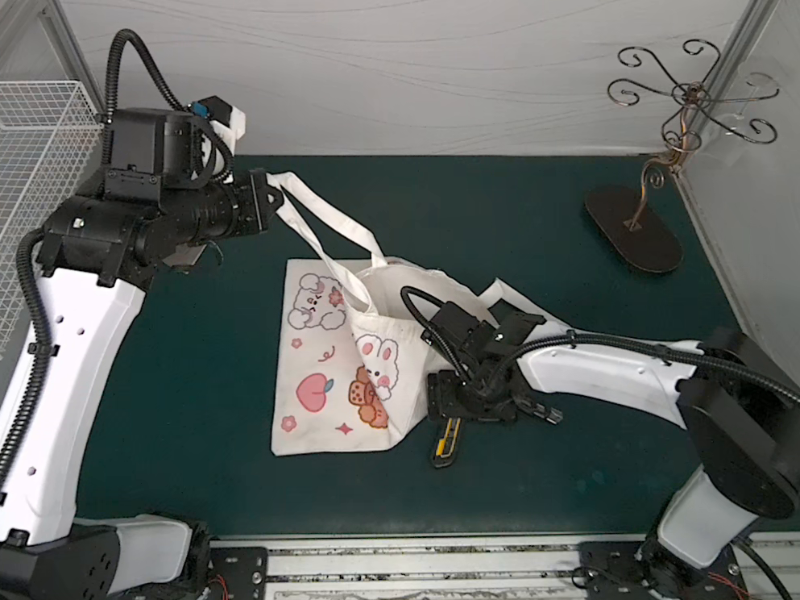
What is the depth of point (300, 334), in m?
0.975
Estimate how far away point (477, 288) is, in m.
0.929
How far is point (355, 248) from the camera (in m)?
0.804
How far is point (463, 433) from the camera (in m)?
0.862
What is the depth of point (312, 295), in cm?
102.3
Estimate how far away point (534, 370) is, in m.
0.614
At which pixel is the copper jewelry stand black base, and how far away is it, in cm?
(615, 213), 111.1 cm
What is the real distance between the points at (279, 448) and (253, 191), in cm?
44.4
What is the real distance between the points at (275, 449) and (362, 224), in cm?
35.2
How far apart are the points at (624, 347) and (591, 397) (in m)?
0.068
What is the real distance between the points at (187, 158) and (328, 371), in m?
0.500
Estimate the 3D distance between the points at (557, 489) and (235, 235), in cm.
57.9
